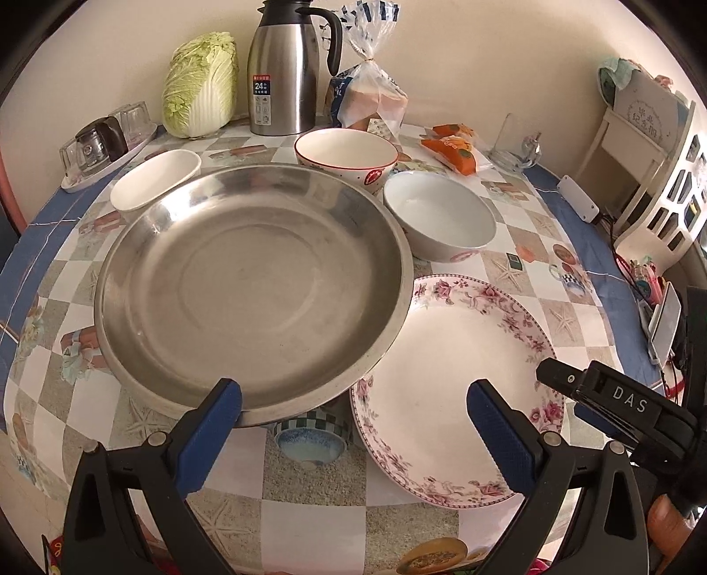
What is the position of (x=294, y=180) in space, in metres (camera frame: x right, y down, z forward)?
(-0.056, -0.118, 0.237)

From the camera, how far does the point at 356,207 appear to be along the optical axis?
0.735ft

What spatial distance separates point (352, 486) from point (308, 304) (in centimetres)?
13.0

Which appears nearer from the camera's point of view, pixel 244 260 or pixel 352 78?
pixel 244 260

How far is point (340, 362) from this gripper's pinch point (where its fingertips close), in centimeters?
2.9

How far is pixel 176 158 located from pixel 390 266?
0.957ft

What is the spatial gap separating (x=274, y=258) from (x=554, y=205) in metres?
0.531

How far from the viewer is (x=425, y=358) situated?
0.201 meters

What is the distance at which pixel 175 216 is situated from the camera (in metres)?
0.203

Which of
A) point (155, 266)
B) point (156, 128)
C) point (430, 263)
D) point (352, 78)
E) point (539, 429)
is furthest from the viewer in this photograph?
point (156, 128)

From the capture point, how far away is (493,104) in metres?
0.430

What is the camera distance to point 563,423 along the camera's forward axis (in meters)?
0.180

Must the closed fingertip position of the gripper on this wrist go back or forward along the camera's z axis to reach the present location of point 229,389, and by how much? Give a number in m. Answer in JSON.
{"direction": "back", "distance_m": 0.034}

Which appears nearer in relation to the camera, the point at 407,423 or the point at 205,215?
the point at 407,423

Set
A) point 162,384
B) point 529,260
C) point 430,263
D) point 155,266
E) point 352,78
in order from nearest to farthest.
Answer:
point 162,384, point 155,266, point 430,263, point 529,260, point 352,78

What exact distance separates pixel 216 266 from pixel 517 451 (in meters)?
0.222

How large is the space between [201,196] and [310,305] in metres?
0.157

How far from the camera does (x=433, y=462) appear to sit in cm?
15.8

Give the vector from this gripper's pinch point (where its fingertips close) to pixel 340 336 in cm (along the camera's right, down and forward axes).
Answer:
(-0.8, -1.3, 4.8)

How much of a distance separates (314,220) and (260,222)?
0.164 feet

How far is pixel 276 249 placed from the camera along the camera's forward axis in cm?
21.5

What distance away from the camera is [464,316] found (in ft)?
0.732

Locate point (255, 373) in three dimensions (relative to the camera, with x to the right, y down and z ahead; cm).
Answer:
(-6.0, 4.3, 15.7)

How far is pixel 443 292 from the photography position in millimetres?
221

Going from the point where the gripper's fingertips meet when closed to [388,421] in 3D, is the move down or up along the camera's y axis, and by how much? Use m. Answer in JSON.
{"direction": "down", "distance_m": 0.043}

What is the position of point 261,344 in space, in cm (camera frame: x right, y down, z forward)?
(-5.9, 2.7, 16.9)

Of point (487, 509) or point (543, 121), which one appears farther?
point (543, 121)
